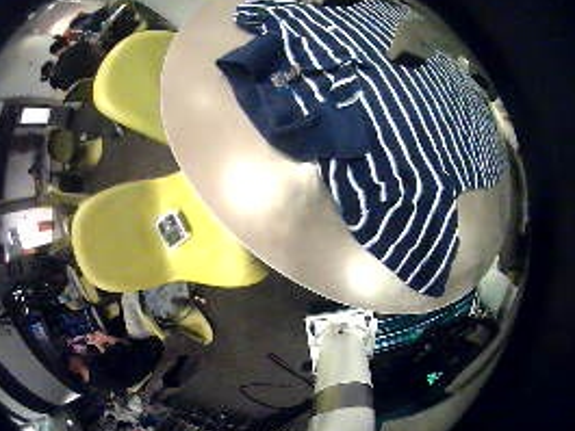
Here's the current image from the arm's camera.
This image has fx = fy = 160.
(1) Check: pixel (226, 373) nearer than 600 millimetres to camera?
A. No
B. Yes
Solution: A
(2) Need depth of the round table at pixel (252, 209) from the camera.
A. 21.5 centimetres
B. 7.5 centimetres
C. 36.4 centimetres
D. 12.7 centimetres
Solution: A
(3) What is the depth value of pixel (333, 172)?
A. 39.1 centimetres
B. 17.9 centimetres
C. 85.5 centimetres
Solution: B
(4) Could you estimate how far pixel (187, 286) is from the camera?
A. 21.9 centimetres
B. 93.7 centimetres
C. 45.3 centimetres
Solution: B
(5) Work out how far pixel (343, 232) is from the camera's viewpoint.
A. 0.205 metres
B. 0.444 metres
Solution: A
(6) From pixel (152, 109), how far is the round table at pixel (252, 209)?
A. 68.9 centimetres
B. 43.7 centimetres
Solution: B
